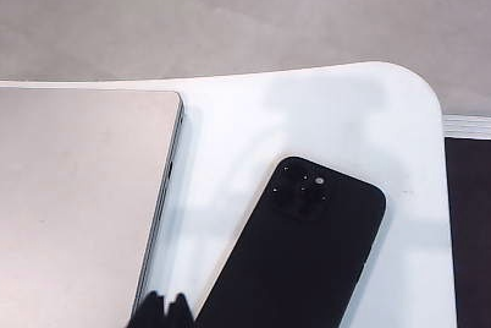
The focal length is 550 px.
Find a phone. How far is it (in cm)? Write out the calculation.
Location: (293, 287)
Edges: (226, 261), (345, 311)
Apparent size = √((345 − 226)² + (311 − 261)²) = 129 px
Real size ≈ 8.0 cm
Distance from the camera = focal length × real size ÷ apparent size = 550 × 8.0 ÷ 129 = 34.1 cm
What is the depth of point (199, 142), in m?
0.438
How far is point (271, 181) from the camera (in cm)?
39.5
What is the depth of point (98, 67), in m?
1.445
